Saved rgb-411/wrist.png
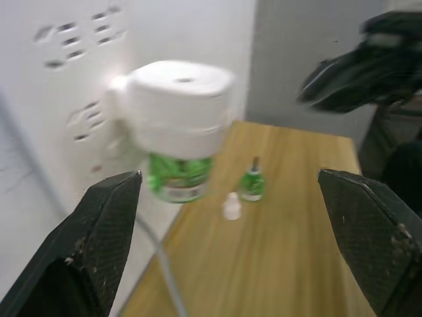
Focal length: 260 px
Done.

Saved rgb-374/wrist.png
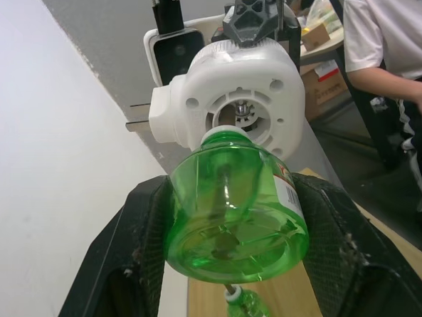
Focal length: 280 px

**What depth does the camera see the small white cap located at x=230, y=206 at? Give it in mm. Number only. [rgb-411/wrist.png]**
382

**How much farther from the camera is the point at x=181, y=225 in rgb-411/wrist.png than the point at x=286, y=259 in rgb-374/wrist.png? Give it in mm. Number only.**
298

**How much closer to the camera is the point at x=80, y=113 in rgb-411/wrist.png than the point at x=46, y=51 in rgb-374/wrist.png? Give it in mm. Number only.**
387

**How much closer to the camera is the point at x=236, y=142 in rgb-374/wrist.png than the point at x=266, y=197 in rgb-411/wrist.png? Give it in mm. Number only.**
333

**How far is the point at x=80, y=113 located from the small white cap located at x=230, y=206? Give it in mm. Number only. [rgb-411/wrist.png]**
270

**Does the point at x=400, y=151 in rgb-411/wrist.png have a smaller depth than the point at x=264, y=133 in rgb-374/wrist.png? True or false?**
False

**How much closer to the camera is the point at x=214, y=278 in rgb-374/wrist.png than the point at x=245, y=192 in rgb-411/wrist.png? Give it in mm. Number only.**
328

